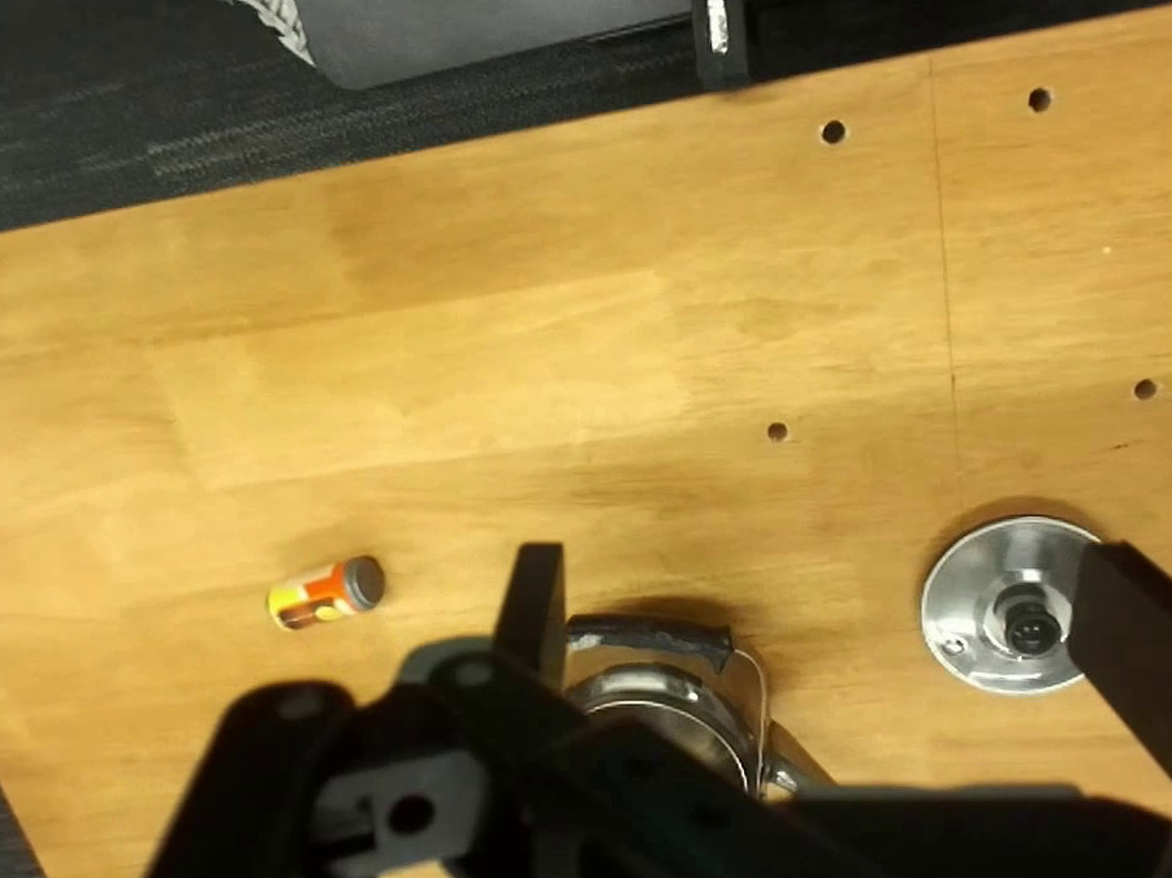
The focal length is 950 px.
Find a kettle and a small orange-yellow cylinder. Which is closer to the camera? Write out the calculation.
Kettle: at (631, 680), depth ≈ 43.6 cm
Small orange-yellow cylinder: at (327, 593), depth ≈ 48.7 cm
Depths: 43.6 < 48.7
Closer: kettle
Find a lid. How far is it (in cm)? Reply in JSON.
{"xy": [999, 587], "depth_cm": 45.1}
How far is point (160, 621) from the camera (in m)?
0.55
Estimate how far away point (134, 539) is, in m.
0.53
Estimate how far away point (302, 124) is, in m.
1.28
